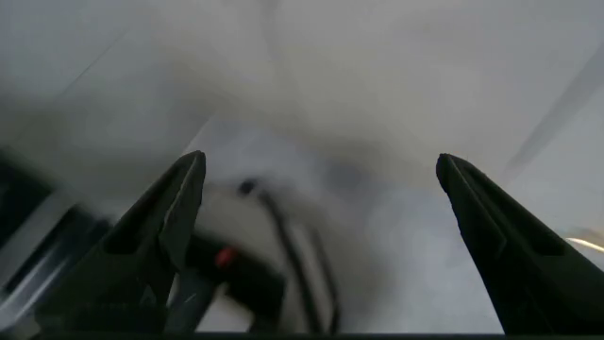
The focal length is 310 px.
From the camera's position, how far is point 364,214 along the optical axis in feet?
2.600

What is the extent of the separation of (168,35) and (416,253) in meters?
0.733

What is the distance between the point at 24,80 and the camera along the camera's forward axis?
24.17 inches

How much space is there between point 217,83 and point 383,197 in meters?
0.500

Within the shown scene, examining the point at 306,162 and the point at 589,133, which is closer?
the point at 589,133

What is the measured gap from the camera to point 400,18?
1.103 feet

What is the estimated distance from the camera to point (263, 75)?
1.963 feet

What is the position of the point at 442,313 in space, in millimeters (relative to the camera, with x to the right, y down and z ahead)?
(304, 313, 666)

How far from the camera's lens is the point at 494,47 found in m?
0.311

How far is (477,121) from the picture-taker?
1.347 feet

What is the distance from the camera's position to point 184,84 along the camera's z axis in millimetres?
856

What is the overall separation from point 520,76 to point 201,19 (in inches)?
19.02

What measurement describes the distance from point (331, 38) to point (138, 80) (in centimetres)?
61.5

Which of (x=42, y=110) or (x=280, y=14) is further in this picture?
(x=42, y=110)

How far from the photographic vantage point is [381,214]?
0.781 metres

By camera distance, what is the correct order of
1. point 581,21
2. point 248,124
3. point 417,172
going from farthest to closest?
point 248,124 → point 417,172 → point 581,21

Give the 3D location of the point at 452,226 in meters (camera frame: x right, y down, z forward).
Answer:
(0.357, 0.137, 0.730)

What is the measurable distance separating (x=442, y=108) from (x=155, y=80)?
2.470ft

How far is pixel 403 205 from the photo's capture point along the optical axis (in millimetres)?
776

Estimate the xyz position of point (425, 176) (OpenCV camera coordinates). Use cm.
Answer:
(24.5, 1.6, 61.3)

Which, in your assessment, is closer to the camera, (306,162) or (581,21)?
(581,21)

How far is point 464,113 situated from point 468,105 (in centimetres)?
1.9

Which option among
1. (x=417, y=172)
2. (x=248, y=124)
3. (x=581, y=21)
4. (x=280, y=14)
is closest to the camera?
(x=581, y=21)
